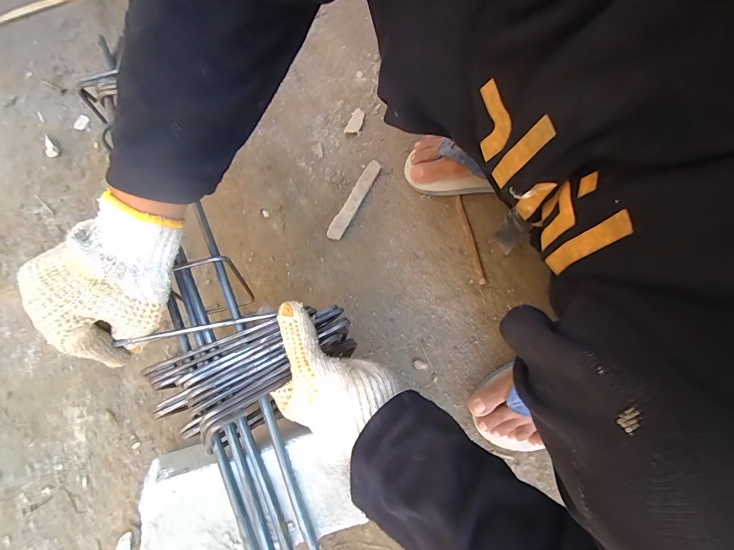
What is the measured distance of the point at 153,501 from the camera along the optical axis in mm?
267

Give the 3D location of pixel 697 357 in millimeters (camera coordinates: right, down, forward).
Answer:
(117, 29, 125)

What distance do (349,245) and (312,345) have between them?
28.5 centimetres

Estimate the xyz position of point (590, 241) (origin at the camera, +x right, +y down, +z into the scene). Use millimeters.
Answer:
(127, -19, 200)

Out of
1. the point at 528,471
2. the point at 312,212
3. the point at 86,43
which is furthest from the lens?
the point at 86,43

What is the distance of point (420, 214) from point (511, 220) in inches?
7.15

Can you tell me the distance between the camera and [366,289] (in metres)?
0.517

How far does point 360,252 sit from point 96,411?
1.409ft

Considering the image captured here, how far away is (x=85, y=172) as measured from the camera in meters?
0.581

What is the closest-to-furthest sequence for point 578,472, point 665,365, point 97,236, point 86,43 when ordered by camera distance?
point 665,365 < point 578,472 < point 97,236 < point 86,43

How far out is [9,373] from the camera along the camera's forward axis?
51.5cm

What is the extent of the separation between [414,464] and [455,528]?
3.8cm

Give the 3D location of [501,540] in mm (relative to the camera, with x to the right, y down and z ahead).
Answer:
(70, 138, 182)

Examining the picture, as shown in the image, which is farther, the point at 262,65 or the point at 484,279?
the point at 484,279

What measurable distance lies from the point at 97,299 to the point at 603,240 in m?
0.313

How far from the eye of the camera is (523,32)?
0.624 feet

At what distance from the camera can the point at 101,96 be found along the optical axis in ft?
1.172

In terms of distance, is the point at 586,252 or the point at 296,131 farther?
the point at 296,131

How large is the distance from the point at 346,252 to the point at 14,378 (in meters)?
0.519

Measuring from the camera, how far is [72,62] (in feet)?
2.131

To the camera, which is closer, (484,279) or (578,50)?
(578,50)

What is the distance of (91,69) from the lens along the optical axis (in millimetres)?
649

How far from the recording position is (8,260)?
52.6 cm
